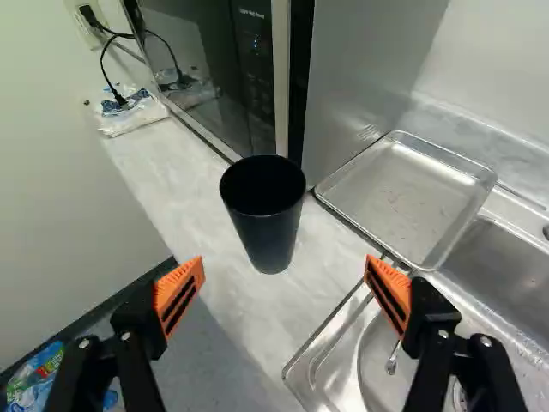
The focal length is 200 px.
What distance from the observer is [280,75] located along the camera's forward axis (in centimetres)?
20.4

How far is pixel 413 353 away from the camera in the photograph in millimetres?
114

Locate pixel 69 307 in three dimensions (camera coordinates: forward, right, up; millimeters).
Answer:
(945, -1007, -439)

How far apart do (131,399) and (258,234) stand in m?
0.149

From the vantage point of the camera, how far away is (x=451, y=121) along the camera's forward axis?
447 millimetres

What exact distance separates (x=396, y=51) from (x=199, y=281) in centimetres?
41.1

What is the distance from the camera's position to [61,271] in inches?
32.48

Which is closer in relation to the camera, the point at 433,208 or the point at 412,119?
the point at 433,208

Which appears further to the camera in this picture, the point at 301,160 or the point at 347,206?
the point at 347,206

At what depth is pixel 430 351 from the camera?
3.76 inches

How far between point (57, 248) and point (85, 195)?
0.258m

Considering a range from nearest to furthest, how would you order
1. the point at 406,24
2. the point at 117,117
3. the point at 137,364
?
the point at 137,364, the point at 406,24, the point at 117,117

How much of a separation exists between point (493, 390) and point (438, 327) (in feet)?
0.107

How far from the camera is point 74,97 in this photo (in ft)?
1.805

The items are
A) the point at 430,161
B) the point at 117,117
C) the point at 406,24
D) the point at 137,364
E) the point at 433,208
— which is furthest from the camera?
the point at 117,117

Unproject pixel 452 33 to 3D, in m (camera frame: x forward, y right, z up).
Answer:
(0.383, 0.333, 0.356)

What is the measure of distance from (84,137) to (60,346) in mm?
968

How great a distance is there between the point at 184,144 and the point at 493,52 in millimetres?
674

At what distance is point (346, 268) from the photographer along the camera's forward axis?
0.326 meters

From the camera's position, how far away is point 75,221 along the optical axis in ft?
2.451

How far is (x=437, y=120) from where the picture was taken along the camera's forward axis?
1.525 ft

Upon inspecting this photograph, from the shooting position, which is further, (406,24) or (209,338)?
(209,338)

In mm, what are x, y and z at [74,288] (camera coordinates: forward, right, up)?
(909, -943, -334)
